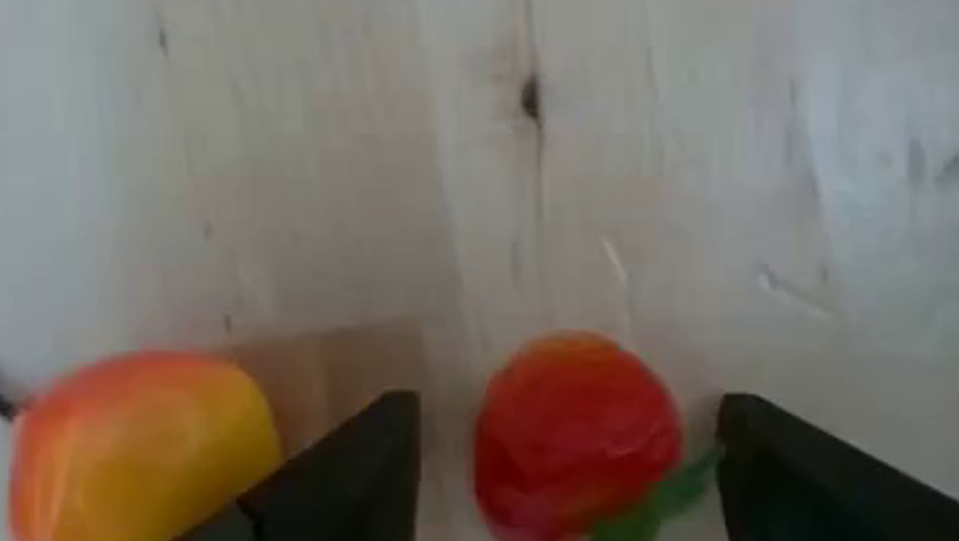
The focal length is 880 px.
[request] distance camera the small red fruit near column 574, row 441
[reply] About 0.102 m
